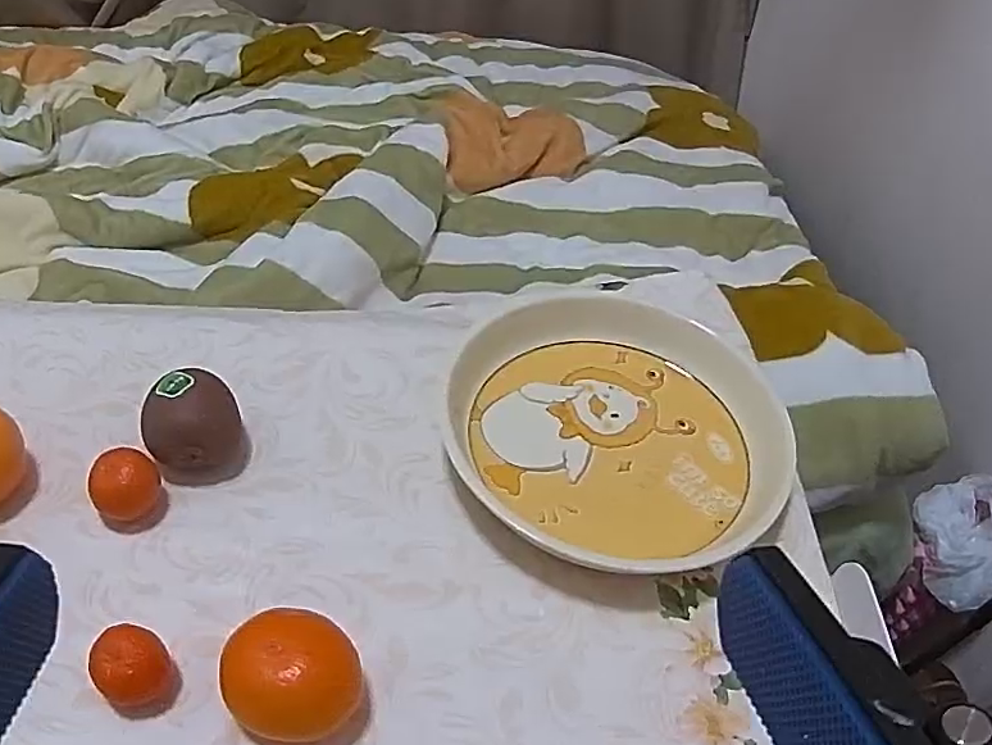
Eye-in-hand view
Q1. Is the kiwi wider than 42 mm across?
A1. Yes.

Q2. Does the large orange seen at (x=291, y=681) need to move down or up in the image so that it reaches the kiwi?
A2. up

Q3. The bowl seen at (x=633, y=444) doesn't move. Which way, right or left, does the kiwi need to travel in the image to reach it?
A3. right

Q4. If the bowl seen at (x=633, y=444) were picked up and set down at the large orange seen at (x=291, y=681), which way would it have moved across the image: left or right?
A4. left

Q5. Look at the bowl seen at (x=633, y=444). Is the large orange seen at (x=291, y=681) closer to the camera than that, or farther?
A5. closer

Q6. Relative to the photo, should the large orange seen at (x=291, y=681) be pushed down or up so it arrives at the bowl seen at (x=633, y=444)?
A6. up

